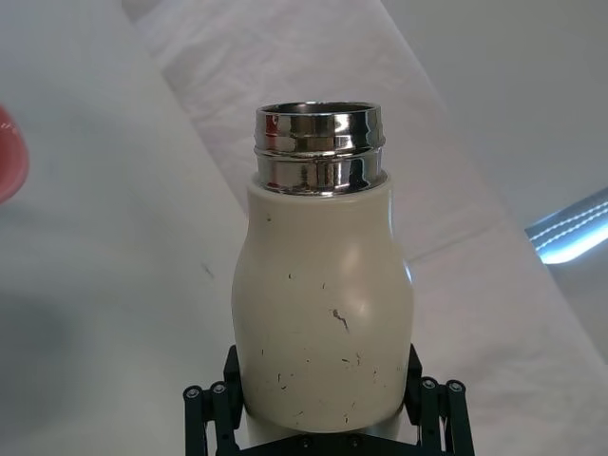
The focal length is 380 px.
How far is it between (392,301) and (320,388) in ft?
0.129

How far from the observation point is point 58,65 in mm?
328

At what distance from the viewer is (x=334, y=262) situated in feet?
0.390

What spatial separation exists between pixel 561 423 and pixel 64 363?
2.035 ft

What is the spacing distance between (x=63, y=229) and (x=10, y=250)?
0.039 m

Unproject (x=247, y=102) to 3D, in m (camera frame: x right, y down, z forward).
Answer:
(-0.091, -0.200, 0.567)

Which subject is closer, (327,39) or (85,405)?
(85,405)

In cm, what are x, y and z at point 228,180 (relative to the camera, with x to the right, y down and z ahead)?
(-11.3, -7.7, 54.0)

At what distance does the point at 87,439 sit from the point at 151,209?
198mm

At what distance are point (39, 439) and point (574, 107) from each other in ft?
2.585

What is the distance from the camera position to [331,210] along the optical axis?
0.114 meters

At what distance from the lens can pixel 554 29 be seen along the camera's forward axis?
58.6cm

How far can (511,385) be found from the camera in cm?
52.8

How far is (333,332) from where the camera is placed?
123mm

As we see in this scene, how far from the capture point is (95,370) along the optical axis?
204 millimetres

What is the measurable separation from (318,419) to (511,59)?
0.671 meters

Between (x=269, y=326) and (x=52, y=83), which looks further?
(x=52, y=83)

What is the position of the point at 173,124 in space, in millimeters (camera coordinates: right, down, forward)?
(-169, -138, 471)

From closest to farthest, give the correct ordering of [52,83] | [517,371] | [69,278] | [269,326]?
[269,326]
[69,278]
[52,83]
[517,371]

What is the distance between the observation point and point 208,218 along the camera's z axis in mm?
417

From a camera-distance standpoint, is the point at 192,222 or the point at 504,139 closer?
the point at 192,222

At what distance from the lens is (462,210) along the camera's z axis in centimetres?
50.8

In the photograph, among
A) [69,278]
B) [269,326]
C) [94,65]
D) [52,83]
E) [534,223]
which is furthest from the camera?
[534,223]
